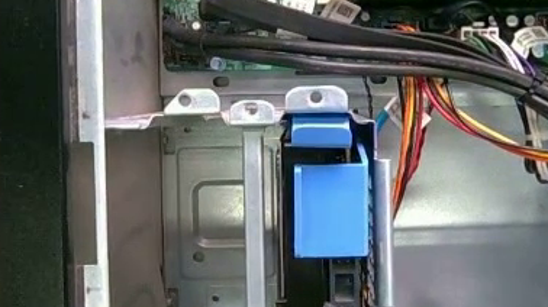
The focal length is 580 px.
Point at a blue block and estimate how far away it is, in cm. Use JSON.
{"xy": [331, 191], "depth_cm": 15.9}
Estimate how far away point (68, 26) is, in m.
0.14
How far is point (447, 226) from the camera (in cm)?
31.7
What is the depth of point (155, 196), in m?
0.30
